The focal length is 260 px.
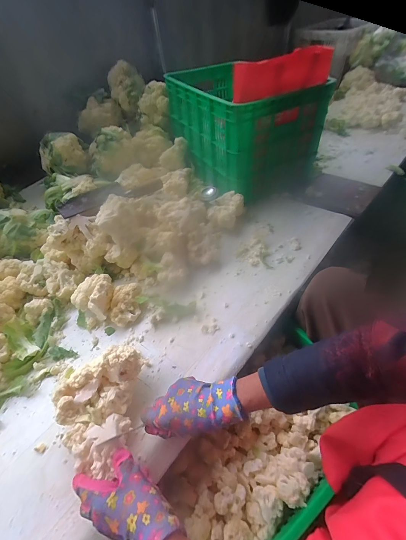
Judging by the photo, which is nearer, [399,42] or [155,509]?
[155,509]

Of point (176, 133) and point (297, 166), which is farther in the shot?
point (176, 133)

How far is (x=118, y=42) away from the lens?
1138mm

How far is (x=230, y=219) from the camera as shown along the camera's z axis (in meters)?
0.745

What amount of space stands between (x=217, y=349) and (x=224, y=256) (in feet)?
0.827

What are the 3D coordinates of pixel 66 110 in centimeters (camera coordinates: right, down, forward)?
(-52.5, -61.4, 100.7)

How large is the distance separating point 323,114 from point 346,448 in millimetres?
824

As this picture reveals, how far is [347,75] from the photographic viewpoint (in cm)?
142.3

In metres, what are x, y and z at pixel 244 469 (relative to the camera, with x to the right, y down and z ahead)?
(0.076, 0.366, 0.479)

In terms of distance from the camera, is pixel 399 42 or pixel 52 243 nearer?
pixel 52 243

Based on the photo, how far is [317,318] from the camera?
508mm

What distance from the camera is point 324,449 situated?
0.446 metres

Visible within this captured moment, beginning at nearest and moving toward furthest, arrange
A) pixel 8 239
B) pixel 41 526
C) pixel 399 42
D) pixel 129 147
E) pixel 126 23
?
pixel 41 526 → pixel 8 239 → pixel 129 147 → pixel 126 23 → pixel 399 42

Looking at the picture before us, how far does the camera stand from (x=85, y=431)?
0.409m

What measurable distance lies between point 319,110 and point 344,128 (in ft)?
1.795

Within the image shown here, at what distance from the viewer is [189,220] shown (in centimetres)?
66.3

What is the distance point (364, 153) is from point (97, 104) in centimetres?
104.9

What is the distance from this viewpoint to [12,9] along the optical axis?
785mm

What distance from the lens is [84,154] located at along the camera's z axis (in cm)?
89.9

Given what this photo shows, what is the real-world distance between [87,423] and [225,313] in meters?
0.329

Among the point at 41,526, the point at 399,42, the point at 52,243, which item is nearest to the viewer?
the point at 41,526

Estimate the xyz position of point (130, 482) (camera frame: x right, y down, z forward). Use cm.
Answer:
(-9.0, 26.5, 32.7)

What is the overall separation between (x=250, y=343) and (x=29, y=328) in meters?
0.463
